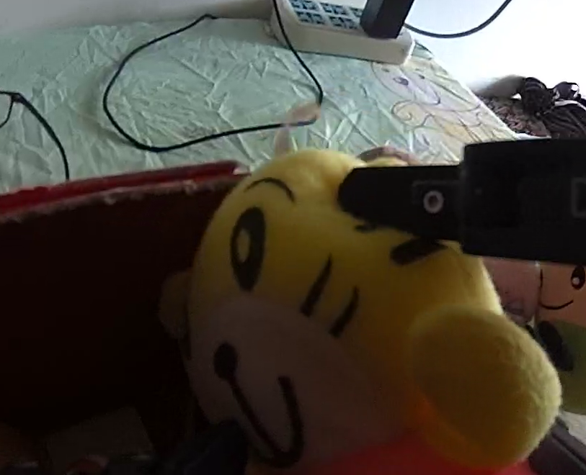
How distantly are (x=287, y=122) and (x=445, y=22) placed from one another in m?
0.465

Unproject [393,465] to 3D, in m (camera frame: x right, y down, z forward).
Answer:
(0.021, 0.050, 0.109)

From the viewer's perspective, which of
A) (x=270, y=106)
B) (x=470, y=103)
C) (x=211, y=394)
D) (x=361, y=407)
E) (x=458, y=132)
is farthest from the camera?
(x=470, y=103)

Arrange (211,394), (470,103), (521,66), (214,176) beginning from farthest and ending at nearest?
1. (521,66)
2. (470,103)
3. (214,176)
4. (211,394)

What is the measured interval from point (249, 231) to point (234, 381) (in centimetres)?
3.8

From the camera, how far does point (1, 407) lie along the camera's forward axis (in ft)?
0.590

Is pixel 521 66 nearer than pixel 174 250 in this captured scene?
No

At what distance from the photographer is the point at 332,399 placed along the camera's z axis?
0.116 meters

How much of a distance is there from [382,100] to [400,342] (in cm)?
47.2

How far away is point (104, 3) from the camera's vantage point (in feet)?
1.648

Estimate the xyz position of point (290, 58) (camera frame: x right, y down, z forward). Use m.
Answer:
(-0.008, -0.191, 0.553)

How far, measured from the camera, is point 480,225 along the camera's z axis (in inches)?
2.98

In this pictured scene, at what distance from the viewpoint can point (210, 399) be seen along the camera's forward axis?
0.473 feet

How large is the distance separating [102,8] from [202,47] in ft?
0.397

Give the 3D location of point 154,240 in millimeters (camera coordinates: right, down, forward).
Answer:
(-47, 0, 176)

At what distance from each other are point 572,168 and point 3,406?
0.205 meters

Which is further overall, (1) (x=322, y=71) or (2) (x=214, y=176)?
(1) (x=322, y=71)

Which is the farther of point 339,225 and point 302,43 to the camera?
point 302,43

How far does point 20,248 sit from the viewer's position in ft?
0.495

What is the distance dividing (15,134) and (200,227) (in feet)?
0.867

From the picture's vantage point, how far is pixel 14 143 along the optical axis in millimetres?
354

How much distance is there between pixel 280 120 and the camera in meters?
0.461

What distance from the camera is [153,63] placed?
478 mm
